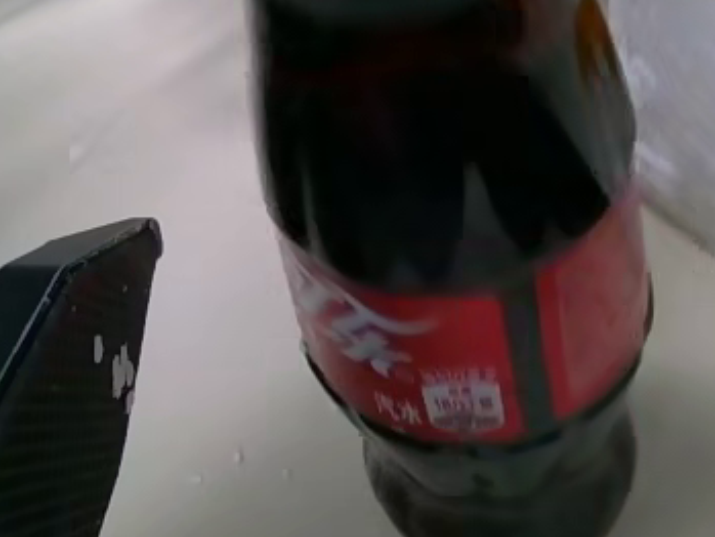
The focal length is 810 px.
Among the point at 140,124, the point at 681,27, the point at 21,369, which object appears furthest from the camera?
the point at 140,124

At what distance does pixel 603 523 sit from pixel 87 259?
0.440 feet

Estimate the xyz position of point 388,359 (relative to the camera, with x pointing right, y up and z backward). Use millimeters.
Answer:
(4, -13, -118)

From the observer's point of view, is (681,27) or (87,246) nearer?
(87,246)

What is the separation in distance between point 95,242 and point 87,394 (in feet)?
0.06

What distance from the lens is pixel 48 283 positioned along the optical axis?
0.238 feet

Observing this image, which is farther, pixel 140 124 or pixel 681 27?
pixel 140 124

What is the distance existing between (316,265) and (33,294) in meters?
0.05

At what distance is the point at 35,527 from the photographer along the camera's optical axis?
66 millimetres

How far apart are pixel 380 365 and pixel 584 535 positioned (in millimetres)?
79

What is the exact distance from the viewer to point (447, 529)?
0.17 meters

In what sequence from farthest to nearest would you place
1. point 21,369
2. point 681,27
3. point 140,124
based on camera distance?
point 140,124, point 681,27, point 21,369

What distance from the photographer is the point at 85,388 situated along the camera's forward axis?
7.5 cm

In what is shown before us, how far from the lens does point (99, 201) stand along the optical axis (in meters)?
0.27

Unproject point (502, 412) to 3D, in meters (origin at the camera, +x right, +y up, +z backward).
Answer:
(0.022, -0.021, -0.123)

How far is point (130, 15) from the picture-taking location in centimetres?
34.1

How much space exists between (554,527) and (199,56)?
0.22 meters

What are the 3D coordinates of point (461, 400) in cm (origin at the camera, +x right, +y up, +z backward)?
(1.5, -1.9, -12.1)

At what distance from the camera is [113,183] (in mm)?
278

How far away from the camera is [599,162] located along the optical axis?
0.341 feet

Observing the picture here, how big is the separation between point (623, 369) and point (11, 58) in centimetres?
30.5

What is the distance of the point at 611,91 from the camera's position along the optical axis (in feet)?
0.34
